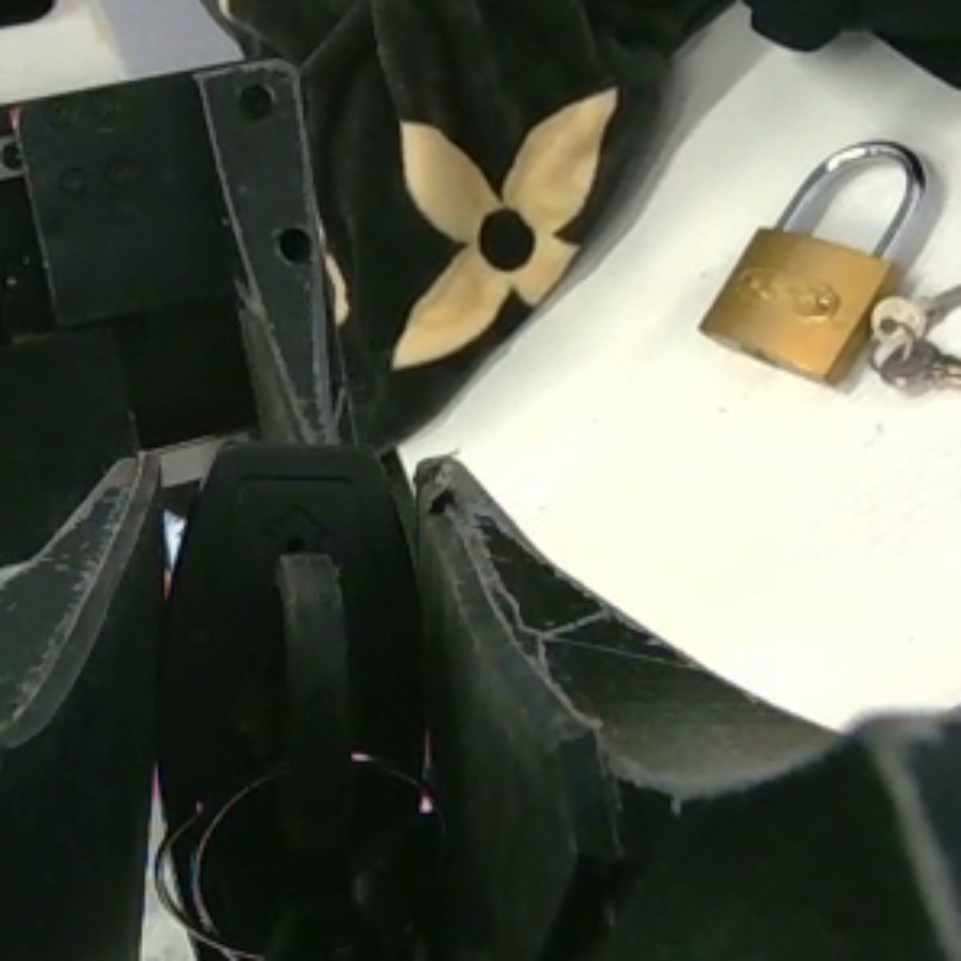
**Question:** What's the span of the brass padlock at pixel <798, 301> along its longest direction in millimetres?
**Answer:** Around 102 millimetres.

